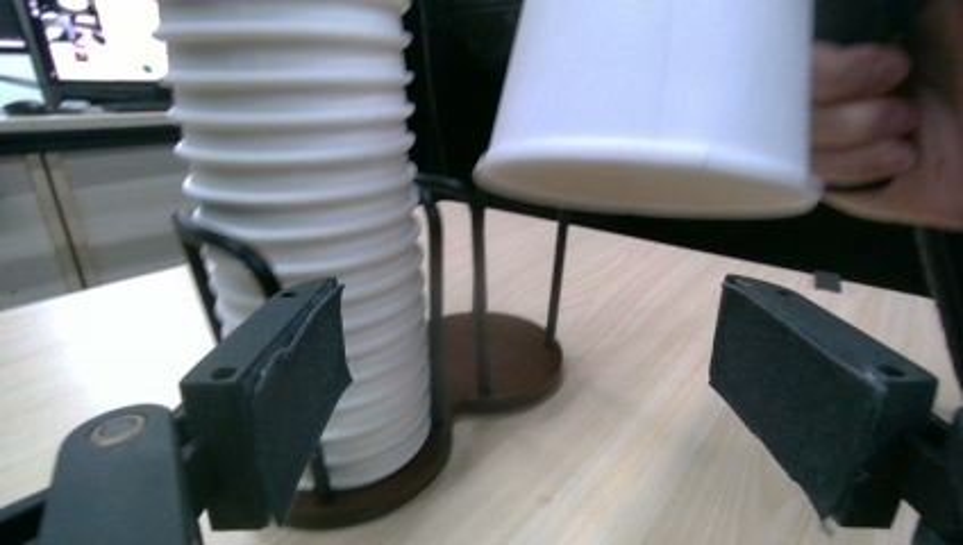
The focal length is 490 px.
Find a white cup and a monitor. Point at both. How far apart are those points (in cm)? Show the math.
White cup: at (652, 121), depth ≈ 9.9 cm
Monitor: at (98, 53), depth ≈ 140.6 cm
Offset across the image ≈ 128.6 cm
Depth offset = 140.6 - 9.9 = 130.7 cm
Straight-line distance = √(offset across the image² + depth offset²) = √(128.6² + 130.7²) = 183.4 cm
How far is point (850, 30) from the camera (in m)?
0.169
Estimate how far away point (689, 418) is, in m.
0.278
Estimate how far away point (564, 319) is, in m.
0.389
